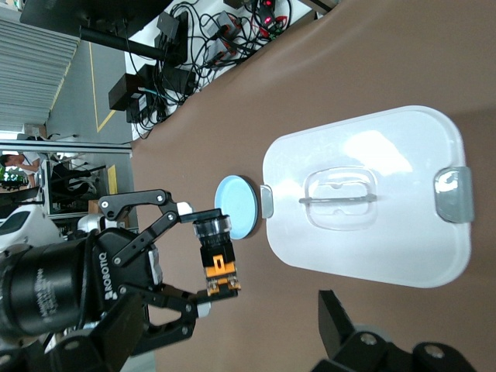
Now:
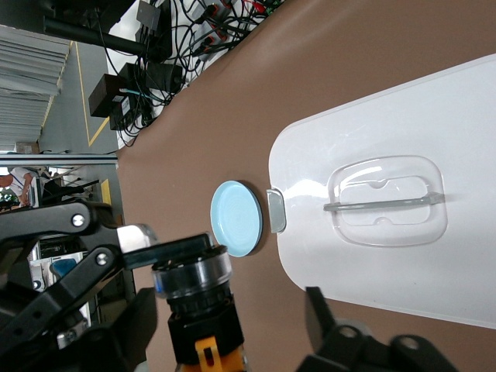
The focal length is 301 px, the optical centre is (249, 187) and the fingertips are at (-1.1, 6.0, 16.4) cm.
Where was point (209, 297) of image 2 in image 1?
[220, 238]
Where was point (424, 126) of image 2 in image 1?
[367, 148]
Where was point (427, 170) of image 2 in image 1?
[367, 179]
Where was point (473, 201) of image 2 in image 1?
[393, 201]
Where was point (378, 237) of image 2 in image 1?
[335, 223]
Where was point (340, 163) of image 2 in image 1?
[313, 169]
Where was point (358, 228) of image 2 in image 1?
[322, 216]
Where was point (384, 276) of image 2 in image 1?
[337, 250]
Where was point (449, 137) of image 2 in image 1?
[381, 157]
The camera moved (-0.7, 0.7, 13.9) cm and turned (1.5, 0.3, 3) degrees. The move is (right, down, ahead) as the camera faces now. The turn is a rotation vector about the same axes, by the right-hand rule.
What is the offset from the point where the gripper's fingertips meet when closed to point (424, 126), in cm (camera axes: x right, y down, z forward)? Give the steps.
In image 1: (367, 148)
Lens distortion: small
With the camera's turn undone = (367, 148) rotated by (-1.5, -0.3, -3) degrees = (363, 150)
Parallax in x = 363 - 424 = -61 px
Pixels from centre = 363 - 249 = 114 px
Depth = (focal length * move right - pixels from centre * move ahead) / parallax = (301 * (-0.7) - 114 * 13.9) / (-61) = (-210.7 - 1584.6) / (-61) = -1795.3 / (-61) = 29.4 cm
Right of the camera: about 17.3 cm
Down from the camera: about -6.0 cm
From the fingertips = (right, down, depth) - fingertips = (17.3, -6.0, 29.4) - (-1.1, 6.0, 16.4) = (18.4, -12.0, 13.0) cm
Would closing now pinch that exact spot? no
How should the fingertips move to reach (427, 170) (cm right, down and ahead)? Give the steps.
In image 1: (367, 179)
Lens distortion: small
With the camera's turn undone = (367, 179) rotated by (-1.5, -0.3, -3) degrees = (365, 181)
Parallax in x = 365 - 427 = -62 px
Pixels from centre = 365 - 249 = 116 px
Depth = (focal length * move right - pixels from centre * move ahead) / parallax = (301 * (-0.7) - 116 * 13.9) / (-62) = (-210.7 - 1612.4) / (-62) = -1823.1 / (-62) = 29.4 cm
Right of the camera = (x - centre x) * depth / focal length = (427 - 249) * 29.4 / 301 = 17.4 cm
Down from the camera = (y - centre y) * depth / focal length = (170 - 187) * 29.4 / 301 = -1.7 cm
From the fingertips = (right, down, depth) - fingertips = (17.4, -1.7, 29.4) - (-1.1, 6.0, 16.4) = (18.5, -7.7, 13.0) cm
Would closing now pinch that exact spot? no
